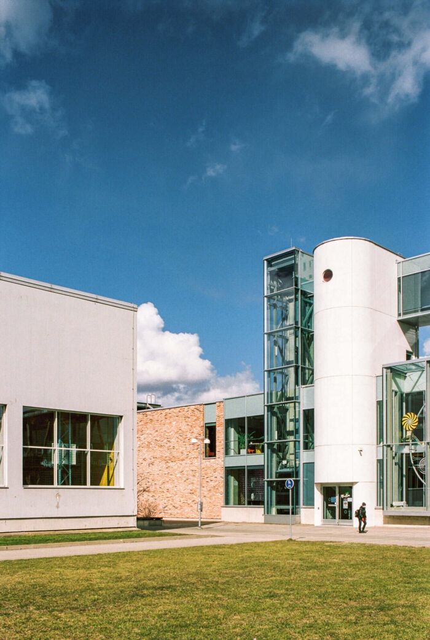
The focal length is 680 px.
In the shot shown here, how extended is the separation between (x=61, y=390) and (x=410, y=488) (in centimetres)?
1808

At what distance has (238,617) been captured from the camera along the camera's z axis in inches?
356

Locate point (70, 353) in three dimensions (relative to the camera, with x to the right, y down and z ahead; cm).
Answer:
(-623, 145, 2927)

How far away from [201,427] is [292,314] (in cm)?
1137

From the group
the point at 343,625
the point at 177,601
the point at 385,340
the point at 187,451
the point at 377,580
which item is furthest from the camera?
the point at 187,451

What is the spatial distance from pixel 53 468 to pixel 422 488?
58.9 ft

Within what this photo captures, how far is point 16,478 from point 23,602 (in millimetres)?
17203

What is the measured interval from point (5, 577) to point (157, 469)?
122 ft

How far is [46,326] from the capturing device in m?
28.5

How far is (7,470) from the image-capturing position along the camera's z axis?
26.3 metres

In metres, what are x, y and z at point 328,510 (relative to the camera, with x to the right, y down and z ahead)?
(6.23, 10.41, 37.19)

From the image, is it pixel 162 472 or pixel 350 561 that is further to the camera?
pixel 162 472

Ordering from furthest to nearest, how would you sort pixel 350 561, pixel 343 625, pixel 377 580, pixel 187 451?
1. pixel 187 451
2. pixel 350 561
3. pixel 377 580
4. pixel 343 625

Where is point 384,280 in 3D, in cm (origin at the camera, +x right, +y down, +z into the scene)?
(966, -227, 3866)

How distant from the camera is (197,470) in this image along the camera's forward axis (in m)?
46.6

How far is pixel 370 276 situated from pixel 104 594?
2941 cm

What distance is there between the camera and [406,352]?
39906mm

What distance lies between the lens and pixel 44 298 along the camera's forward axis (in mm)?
28656

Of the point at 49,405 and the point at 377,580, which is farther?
the point at 49,405

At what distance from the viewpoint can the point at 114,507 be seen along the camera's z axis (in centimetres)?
3017

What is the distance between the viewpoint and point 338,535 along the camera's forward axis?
2750 cm

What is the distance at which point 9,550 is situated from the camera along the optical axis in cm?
2023

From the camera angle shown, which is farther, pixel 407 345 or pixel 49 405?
pixel 407 345
